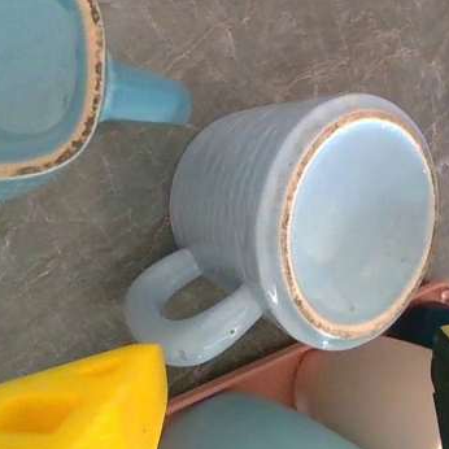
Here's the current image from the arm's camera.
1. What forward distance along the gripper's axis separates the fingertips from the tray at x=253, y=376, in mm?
roughly 125 millimeters
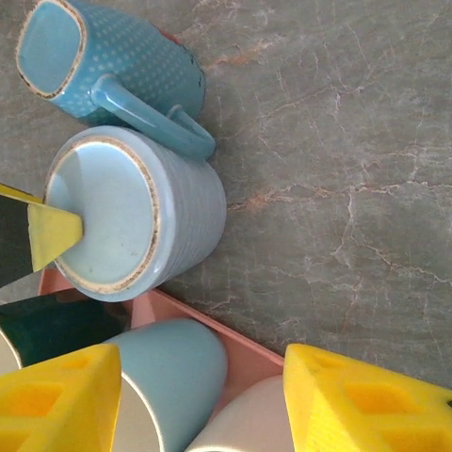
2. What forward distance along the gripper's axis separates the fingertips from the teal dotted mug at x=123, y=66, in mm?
roughly 150 millimeters
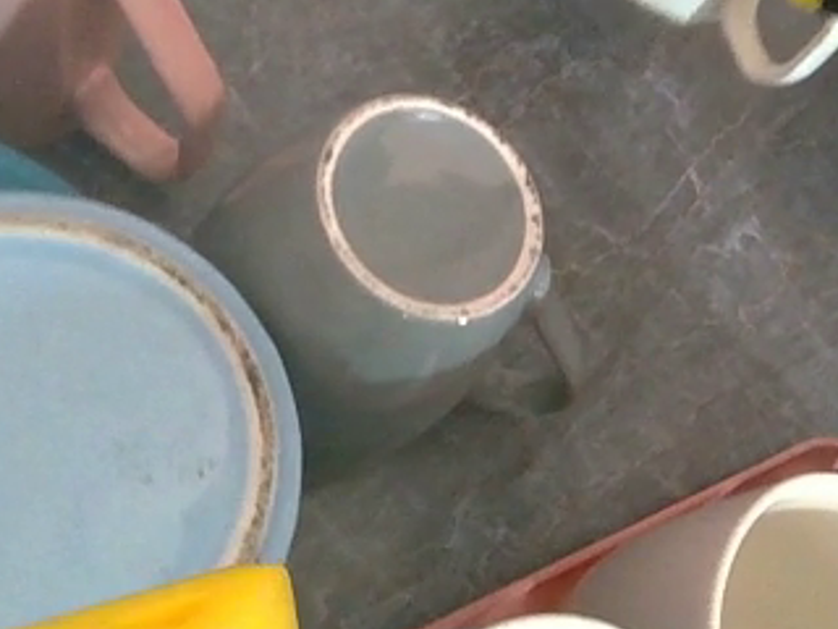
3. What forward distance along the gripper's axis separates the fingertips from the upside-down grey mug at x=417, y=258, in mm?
roughly 117 millimeters
